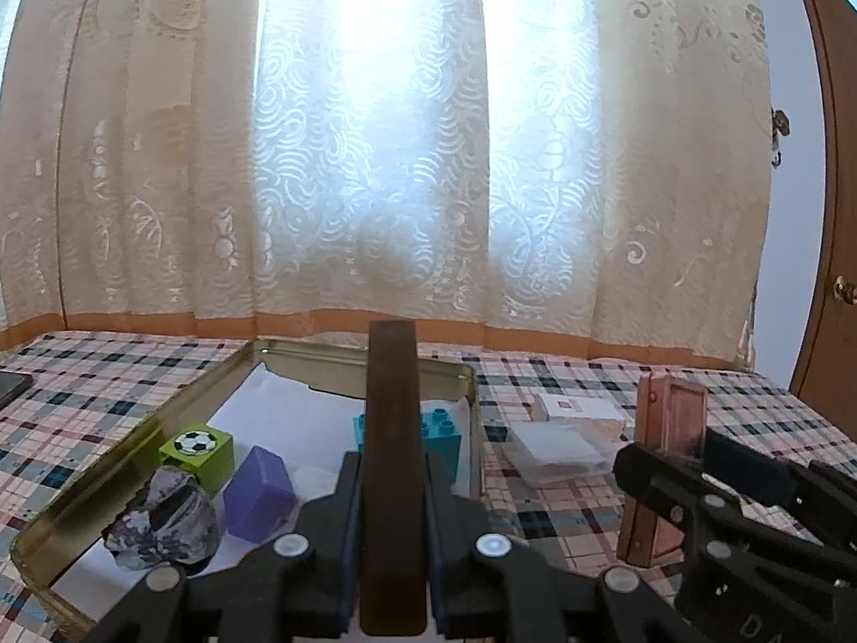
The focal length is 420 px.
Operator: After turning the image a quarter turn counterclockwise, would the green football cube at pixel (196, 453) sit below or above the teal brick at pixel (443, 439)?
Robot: Below
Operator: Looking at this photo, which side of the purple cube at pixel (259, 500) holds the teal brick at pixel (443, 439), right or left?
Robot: Right
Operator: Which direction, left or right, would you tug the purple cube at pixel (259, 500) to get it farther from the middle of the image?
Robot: Left
